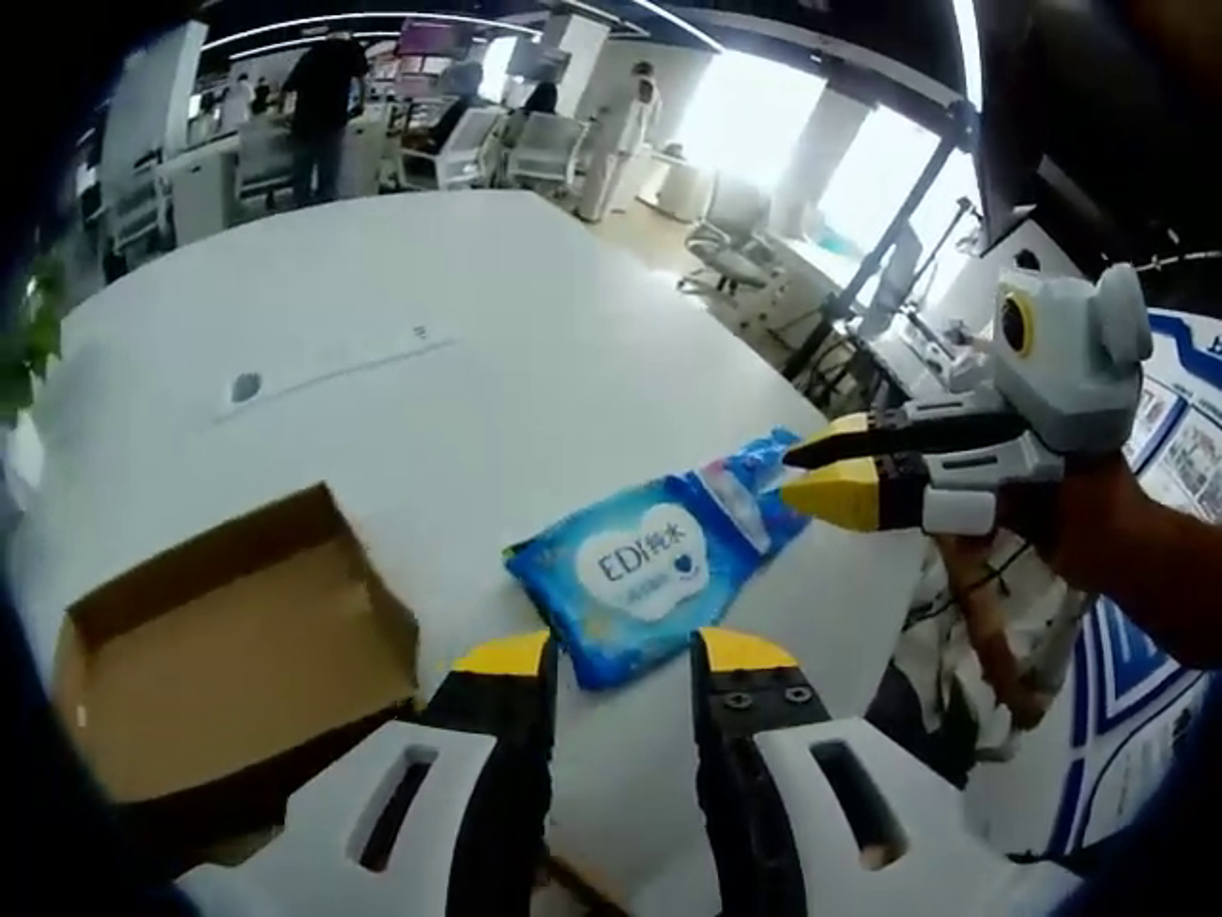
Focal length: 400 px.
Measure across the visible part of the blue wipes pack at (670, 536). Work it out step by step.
Actual size ≈ 11.6 cm
Opposite edges: (642, 486), (717, 619)
Size in the image = √((717 − 642)² + (619 − 486)²) = 153 px
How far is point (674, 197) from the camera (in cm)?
385.3
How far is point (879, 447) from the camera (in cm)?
16.9
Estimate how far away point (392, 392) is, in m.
0.33
